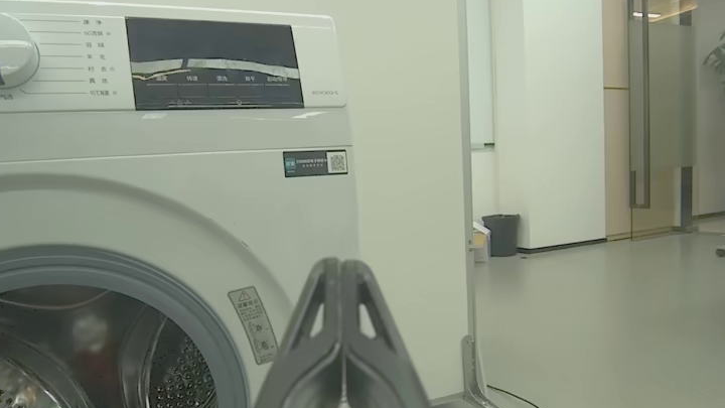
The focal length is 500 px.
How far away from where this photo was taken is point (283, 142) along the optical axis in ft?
1.183

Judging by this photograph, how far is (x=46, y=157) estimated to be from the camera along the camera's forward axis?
277 millimetres

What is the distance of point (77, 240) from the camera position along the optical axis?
0.295 meters

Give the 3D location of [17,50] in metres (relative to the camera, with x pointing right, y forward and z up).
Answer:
(-0.201, 0.266, 0.089)

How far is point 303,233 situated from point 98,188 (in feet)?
0.486

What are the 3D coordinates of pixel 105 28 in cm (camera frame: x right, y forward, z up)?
(-16.2, 29.4, 11.1)

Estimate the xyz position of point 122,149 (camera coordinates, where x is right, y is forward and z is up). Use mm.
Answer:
(-152, 300, 34)

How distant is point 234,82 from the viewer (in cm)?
34.0

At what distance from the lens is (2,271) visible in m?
0.281

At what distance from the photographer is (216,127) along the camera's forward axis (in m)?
0.333

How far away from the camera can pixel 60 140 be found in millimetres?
281

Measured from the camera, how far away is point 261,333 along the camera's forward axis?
0.368 metres

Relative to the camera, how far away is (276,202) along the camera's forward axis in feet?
1.184

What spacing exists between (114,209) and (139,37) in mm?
112
